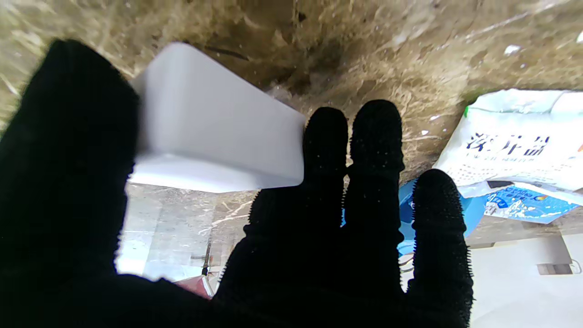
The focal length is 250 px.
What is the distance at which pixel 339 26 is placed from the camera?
9.0cm

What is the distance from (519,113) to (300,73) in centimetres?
10.7

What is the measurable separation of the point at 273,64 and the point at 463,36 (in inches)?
2.88

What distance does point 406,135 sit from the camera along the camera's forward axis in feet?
0.488

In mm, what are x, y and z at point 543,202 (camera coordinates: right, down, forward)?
(170, 23, 168)

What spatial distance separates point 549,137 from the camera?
119 millimetres

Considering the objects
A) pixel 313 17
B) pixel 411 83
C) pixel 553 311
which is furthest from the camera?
pixel 553 311

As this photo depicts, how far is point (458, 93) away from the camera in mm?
117

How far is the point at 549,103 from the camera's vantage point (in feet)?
0.374

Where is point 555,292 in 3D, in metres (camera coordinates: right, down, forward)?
(0.472, 0.226, 0.438)

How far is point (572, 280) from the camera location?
0.429 meters

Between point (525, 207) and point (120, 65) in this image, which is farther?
point (525, 207)

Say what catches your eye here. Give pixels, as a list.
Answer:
- cap [213,127]

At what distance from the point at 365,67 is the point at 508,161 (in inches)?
3.82

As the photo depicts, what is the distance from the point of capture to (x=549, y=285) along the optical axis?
44.7cm

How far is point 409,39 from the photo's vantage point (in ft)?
0.307

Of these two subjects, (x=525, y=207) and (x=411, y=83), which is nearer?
(x=411, y=83)
